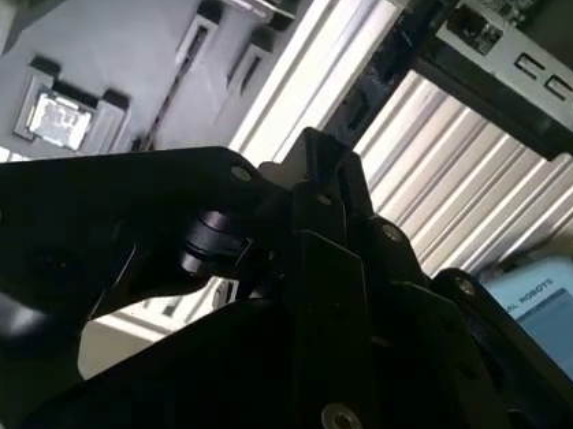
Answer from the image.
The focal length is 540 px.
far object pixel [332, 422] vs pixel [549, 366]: pixel [549, 366]
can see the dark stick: Y.
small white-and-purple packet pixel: Small white-and-purple packet not visible.
